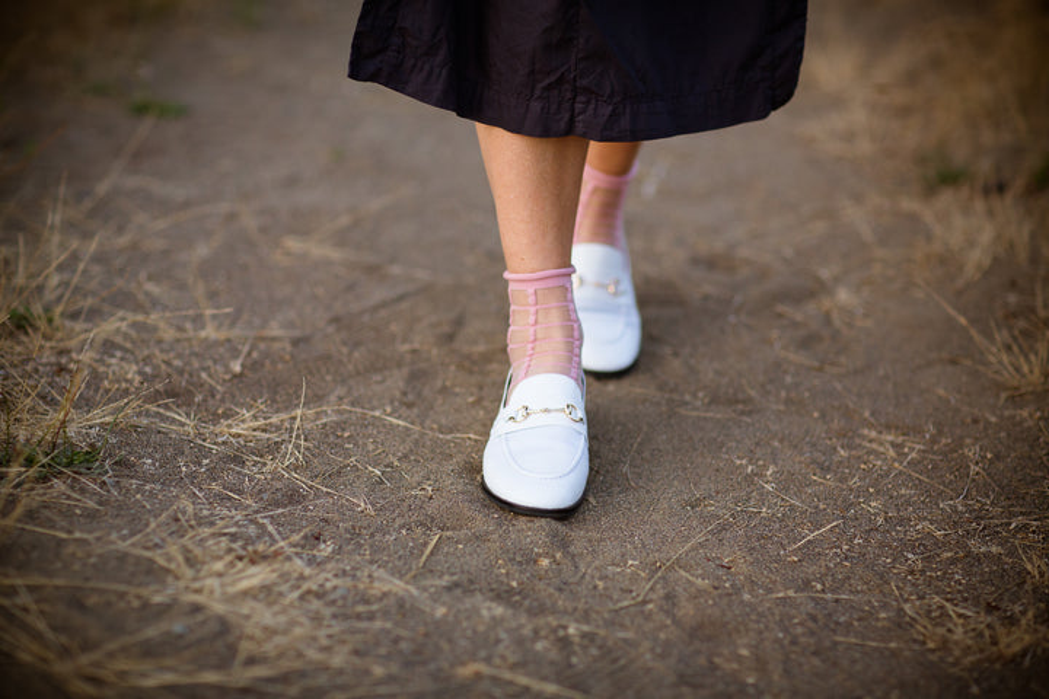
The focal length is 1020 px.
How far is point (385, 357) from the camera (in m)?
1.12
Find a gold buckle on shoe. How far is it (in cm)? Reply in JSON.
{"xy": [545, 411], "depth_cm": 91.9}
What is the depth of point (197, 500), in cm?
85.9
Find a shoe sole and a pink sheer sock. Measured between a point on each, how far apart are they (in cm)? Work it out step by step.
Shoe sole: at (532, 510), depth: about 87.8 cm
Pink sheer sock: at (544, 325), depth: about 95.2 cm
Difference in the image plane: about 16.2 cm
Depth difference = 95.2 - 87.8 = 7.4 cm
Straight-line distance = sqrt(difference in the image plane^2 + depth difference^2) = sqrt(16.2^2 + 7.4^2) = 17.8 cm
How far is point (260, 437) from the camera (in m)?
0.96
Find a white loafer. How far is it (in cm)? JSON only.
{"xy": [539, 447], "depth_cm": 89.6}
